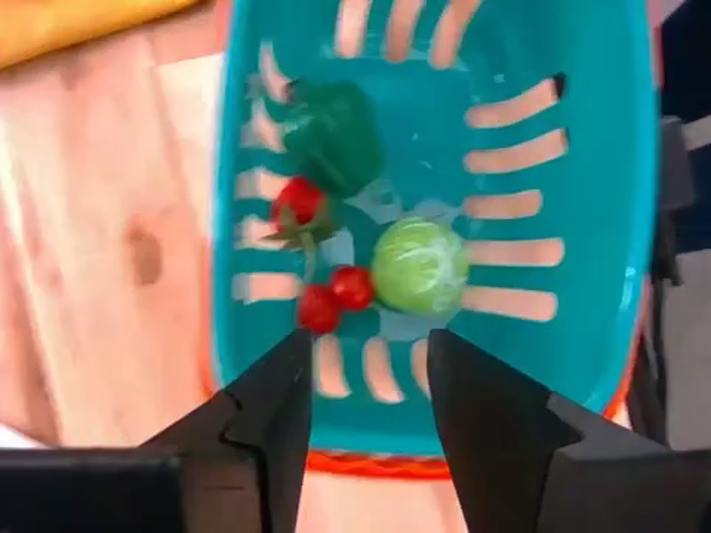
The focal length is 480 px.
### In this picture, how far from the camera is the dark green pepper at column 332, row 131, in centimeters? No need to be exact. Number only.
23

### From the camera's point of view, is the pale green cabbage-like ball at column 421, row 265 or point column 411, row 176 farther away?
point column 411, row 176

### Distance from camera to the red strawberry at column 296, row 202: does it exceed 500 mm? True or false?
false

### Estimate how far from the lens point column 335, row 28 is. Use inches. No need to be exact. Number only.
10

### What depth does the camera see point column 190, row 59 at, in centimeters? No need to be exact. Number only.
26

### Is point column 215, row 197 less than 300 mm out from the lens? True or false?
true

